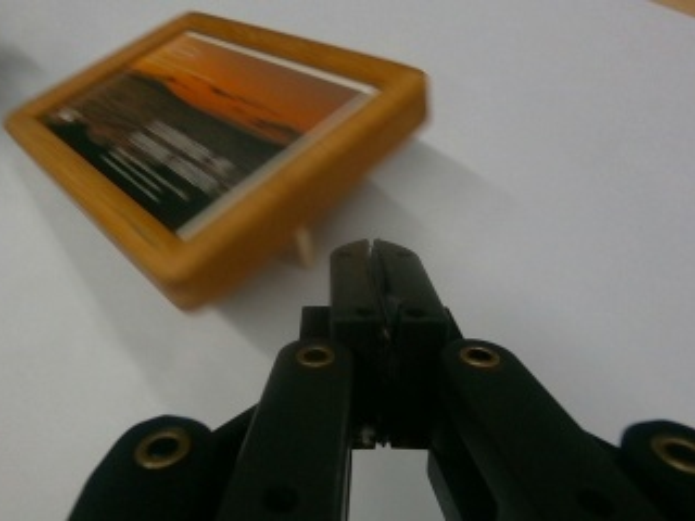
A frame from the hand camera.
Check which of point (57, 487) and point (18, 98) is farther from the camera.
Answer:
Point (18, 98)
Which is closer to where the photo was taken from, point (489, 87) or point (51, 331)?
Answer:
Point (51, 331)
What is the distance between the camera and point (100, 394)?
Answer:
6.7 inches
Please report the distance between the lens and point (96, 407).
Answer:
6.6 inches
Checking: how far is point (57, 487) from point (100, 394)?
Answer:
1.3 inches
Say the depth of point (561, 394).
Answer:
6.8 inches
